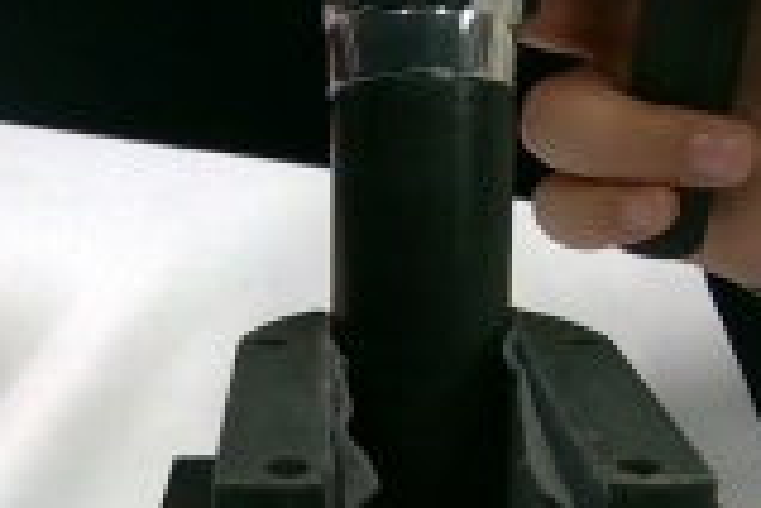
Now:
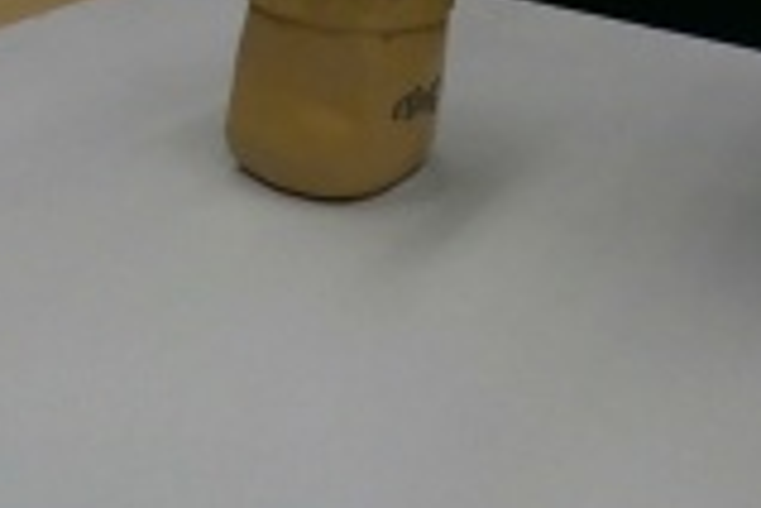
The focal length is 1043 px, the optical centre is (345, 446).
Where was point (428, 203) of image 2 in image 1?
out of view
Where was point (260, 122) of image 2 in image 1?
out of view
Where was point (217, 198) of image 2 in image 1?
out of view
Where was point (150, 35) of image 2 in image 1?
out of view
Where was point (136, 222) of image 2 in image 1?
out of view
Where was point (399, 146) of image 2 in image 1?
out of view
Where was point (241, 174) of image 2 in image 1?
out of view
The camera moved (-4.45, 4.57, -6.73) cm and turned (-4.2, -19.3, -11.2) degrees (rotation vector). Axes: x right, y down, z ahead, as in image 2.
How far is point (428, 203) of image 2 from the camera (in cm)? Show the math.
In image 1: out of view, so can't triangulate
Estimated depth ≈ 38.5 cm
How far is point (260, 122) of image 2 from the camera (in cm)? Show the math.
In image 1: out of view, so can't triangulate
Estimated depth ≈ 36.7 cm
